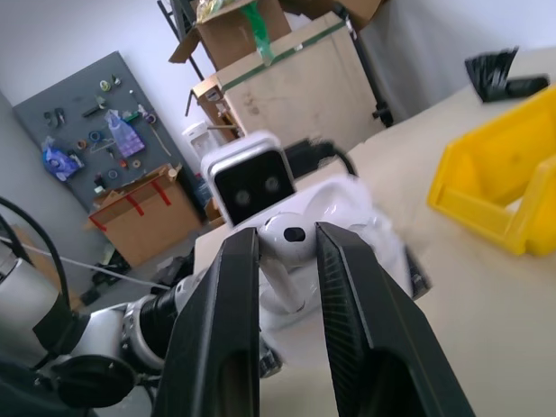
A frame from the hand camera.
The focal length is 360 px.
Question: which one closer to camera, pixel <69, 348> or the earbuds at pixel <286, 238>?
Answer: Looks like the earbuds at pixel <286, 238>.

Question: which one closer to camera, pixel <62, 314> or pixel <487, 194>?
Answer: Looks like pixel <62, 314>.

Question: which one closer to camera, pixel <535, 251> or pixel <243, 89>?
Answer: Looks like pixel <535, 251>.

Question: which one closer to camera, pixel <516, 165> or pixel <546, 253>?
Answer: Looks like pixel <546, 253>.

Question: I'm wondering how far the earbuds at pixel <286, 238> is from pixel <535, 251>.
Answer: The distance is about 0.291 m.

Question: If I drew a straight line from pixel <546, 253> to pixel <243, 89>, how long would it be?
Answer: Just about 1.011 m.

